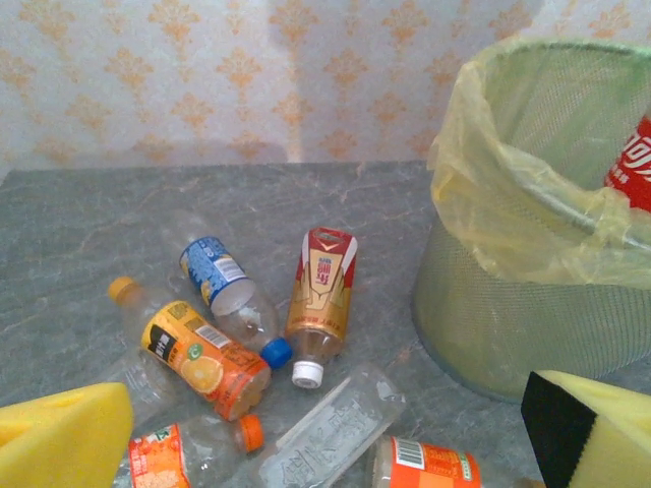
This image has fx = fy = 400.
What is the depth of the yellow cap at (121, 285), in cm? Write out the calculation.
True span ≈ 3.0 cm
Opposite edges: (110, 297), (130, 277)
Span in pixels = √((130 - 110)² + (297 - 277)²) = 28 px
Depth = focal length · true span / span in pixels = 400 · 3.0 / 28 = 42.9 cm
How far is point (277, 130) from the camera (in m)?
0.609
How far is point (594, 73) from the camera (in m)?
0.366
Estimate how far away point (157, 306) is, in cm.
41.4
